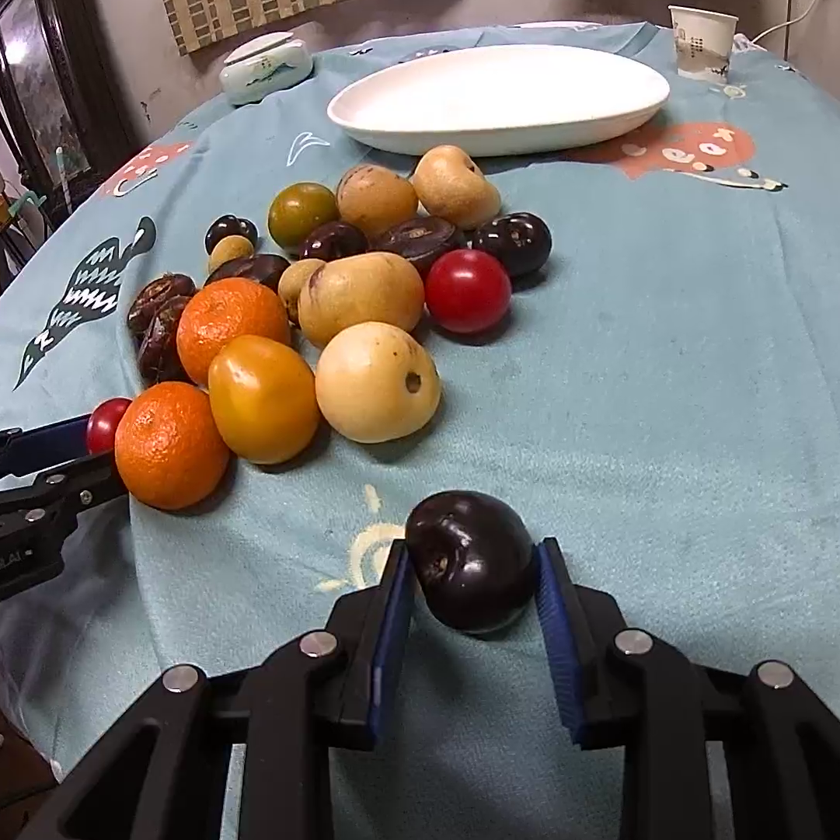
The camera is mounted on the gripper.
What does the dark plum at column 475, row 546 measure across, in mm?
around 28 millimetres
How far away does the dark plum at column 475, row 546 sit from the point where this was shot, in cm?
around 10.5 centimetres
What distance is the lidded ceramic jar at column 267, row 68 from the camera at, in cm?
around 45.2 centimetres
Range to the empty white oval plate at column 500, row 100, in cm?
around 31.7 centimetres
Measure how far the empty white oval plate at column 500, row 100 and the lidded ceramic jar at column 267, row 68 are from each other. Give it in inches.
around 15.4 inches
